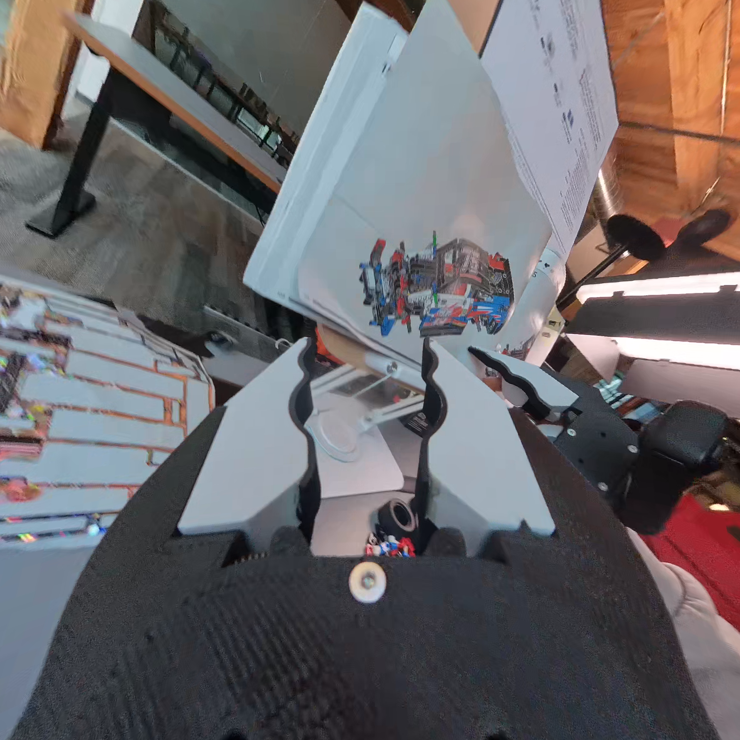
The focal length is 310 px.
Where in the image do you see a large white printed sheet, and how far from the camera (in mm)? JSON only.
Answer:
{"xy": [560, 100], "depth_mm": 320}

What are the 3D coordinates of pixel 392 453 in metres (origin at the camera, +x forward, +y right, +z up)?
(0.493, 0.035, -0.133)

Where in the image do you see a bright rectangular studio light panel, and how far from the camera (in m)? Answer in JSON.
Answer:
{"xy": [660, 320], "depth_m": 0.424}

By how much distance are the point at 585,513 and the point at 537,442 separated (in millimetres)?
20

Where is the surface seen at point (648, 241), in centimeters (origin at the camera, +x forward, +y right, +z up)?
(198.6, 178.1, 82.2)

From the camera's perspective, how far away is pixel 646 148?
11.338 feet

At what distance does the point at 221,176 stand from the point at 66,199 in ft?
2.298

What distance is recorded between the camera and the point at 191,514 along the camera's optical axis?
0.064 m

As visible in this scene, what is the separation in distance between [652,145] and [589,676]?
203.05 inches

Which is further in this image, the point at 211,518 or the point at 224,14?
the point at 224,14

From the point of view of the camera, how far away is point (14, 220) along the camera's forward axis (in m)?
1.183

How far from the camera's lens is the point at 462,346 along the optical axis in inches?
12.19

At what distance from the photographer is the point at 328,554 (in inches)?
11.52

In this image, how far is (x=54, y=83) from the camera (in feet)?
4.748

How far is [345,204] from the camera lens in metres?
0.193

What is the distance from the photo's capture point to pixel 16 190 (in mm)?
1296

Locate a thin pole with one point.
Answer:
[595,272]

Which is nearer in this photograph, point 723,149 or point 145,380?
point 145,380

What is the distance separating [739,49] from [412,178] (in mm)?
4044

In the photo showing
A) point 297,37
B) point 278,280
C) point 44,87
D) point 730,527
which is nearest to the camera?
point 278,280
